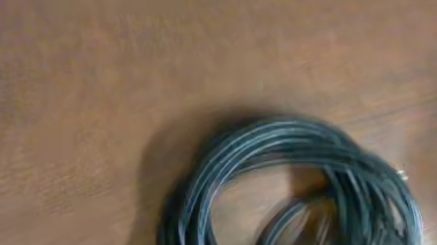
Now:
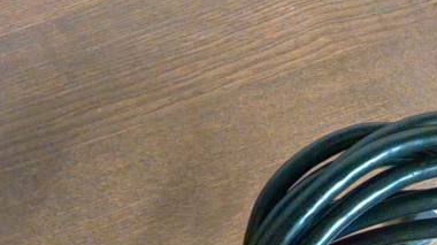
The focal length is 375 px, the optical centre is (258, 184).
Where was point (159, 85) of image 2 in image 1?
out of view
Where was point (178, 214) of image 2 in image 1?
[55, 84]
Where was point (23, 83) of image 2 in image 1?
out of view
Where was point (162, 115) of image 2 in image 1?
out of view
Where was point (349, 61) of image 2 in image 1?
out of view
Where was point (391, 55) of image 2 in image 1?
out of view
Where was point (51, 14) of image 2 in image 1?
out of view
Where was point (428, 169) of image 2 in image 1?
moved
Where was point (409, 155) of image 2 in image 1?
on the gripper
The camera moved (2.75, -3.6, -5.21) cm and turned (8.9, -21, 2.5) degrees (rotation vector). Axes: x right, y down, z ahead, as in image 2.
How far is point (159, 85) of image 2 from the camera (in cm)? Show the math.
Match in image 1: out of view, so can't triangulate
Estimated depth ≈ 27.5 cm
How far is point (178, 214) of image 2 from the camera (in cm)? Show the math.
Match in image 1: (55, 84)
Lens distortion: small
Corrected for the turn = (55, 84) rotated by (-8.9, 21, -2.5) degrees = (210, 157)
Parallax in y = 157 − 214 = -57 px
Pixels from centre = 157 − 184 = -27 px
Depth = (focal length × move down − pixels from centre × move ahead) / parallax = (375 × (-3.6) − (-27) × (-5.21)) / (-57) = (-1350 − 140.67) / (-57) = -1490.67 / (-57) = 26.2 cm
